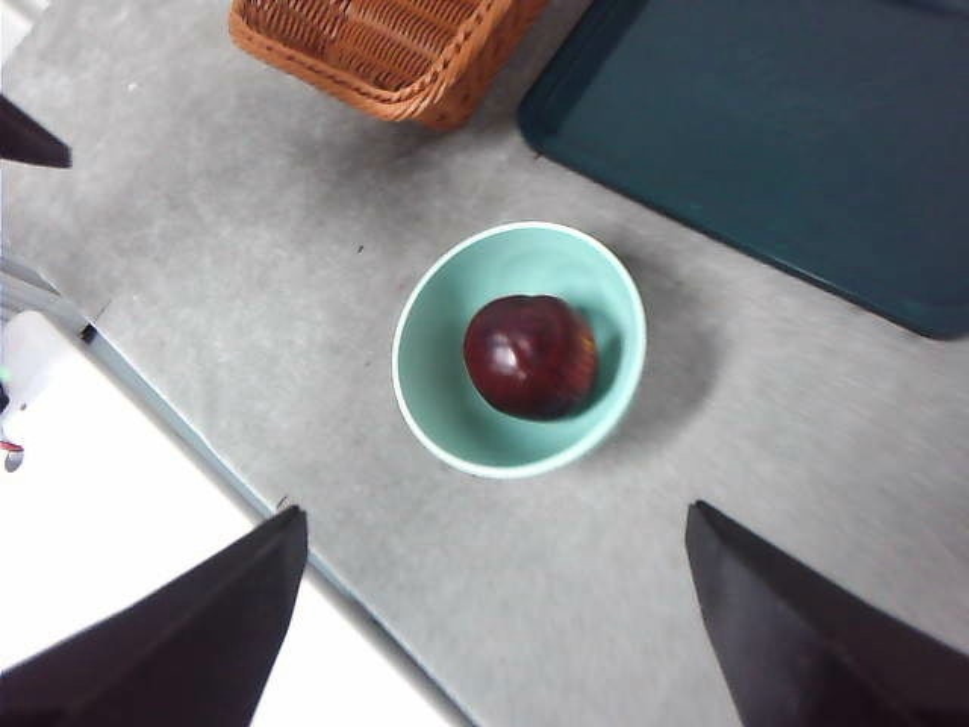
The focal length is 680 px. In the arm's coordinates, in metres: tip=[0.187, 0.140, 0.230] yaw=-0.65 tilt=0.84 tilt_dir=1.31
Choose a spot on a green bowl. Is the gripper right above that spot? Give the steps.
Green bowl: at (530, 258)
Going straight down, the gripper lands at: (677, 598)
Gap right in the picture ≈ -0.049 m
Gap up in the picture ≈ 0.156 m
Picture right, in the arm's axes = (cos(yaw), sin(yaw)) = (cos(-0.65), sin(-0.65)) = (0.796, -0.605)
Picture up, in the arm's axes = (-sin(yaw), cos(yaw)) = (0.605, 0.796)
Move = gap right × picture right + gap up × picture up = -0.049 × (0.796, -0.605) + 0.156 × (0.605, 0.796) = (0.055, 0.154) m
Target = tip + move = (0.187, 0.140) + (0.055, 0.154) = (0.242, 0.294) m
Distance to move = √(0.055² + 0.154²) = 0.164 m
Lined up (within 0.02 m)? 0.164 ≥ 0.02, so no
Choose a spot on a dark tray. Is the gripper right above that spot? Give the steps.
Dark tray: at (795, 127)
Going straight down, the gripper lands at: (677, 598)
Gap right in the picture ≈ 0.081 m
Gap up in the picture ≈ 0.221 m
Picture right, in the arm's axes = (cos(yaw), sin(yaw)) = (cos(-0.65), sin(-0.65)) = (0.796, -0.605)
Picture up, in the arm's axes = (-sin(yaw), cos(yaw)) = (0.605, 0.796)
Move = gap right × picture right + gap up × picture up = 0.081 × (0.796, -0.605) + 0.221 × (0.605, 0.796) = (0.198, 0.127) m
Target = tip + move = (0.187, 0.140) + (0.198, 0.127) = (0.385, 0.267) m
Distance to move = √(0.198² + 0.127²) = 0.235 m
Lined up (within 0.02 m)? 0.235 ≥ 0.02, so no
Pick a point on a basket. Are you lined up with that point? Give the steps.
Basket: at (401, 59)
Going straight down, the gripper lands at: (677, 598)
Gap right in the picture ≈ -0.142 m
Gap up in the picture ≈ 0.335 m
Picture right, in the arm's axes = (cos(yaw), sin(yaw)) = (cos(-0.65), sin(-0.65)) = (0.796, -0.605)
Picture up, in the arm's axes = (-sin(yaw), cos(yaw)) = (0.605, 0.796)
Move = gap right × picture right + gap up × picture up = -0.142 × (0.796, -0.605) + 0.335 × (0.605, 0.796) = (0.090, 0.353) m
Target = tip + move = (0.187, 0.140) + (0.090, 0.353) = (0.277, 0.493) m
Distance to move = √(0.090² + 0.353²) = 0.364 m
Lined up (within 0.02 m)? 0.364 ≥ 0.02, so no
